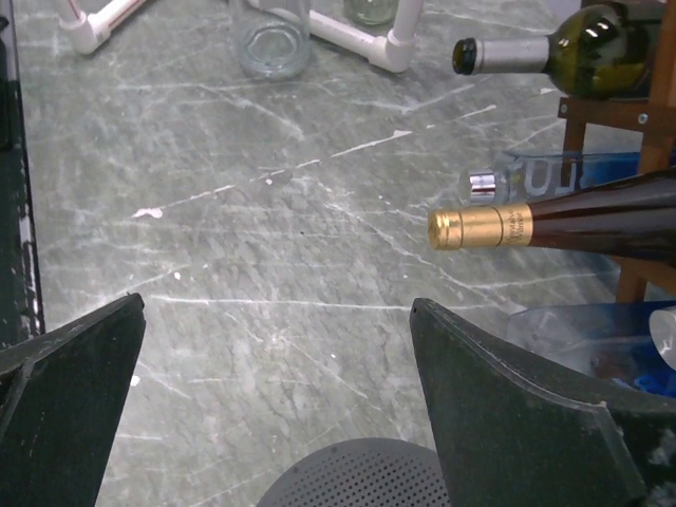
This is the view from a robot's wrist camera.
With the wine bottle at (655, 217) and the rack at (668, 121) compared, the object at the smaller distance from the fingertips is the wine bottle.
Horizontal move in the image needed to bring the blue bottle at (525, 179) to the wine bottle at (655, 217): right.
